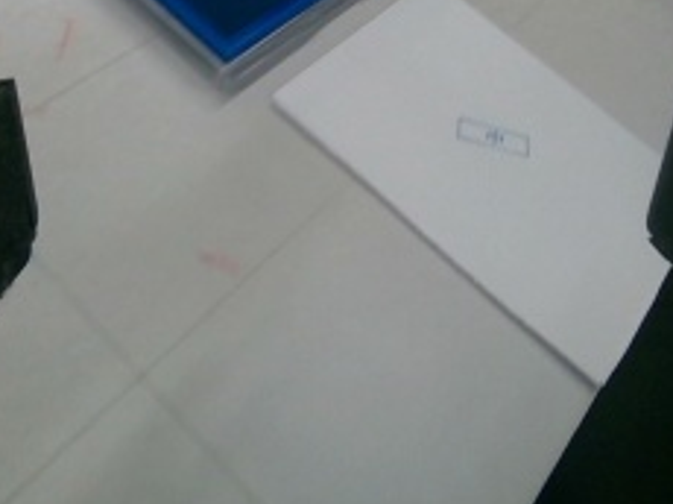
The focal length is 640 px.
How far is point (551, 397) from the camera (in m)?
0.202
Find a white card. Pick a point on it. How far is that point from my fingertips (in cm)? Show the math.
Where the fingertips would meet: at (326, 136), depth: about 10.8 cm
White card: at (475, 162), depth: about 24.1 cm
Forward = object depth - fingertip depth = 24.1 - 10.8 = 13.3 cm
Right of the fingertips: about 6.2 cm
Down from the fingertips: about 0.4 cm
Total distance = sqrt(forward^2 + right^2 + down^2) = sqrt(13.3^2 + 6.2^2 + 0.4^2) = 14.7 cm
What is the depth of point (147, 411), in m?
0.177
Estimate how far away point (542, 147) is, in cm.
25.2
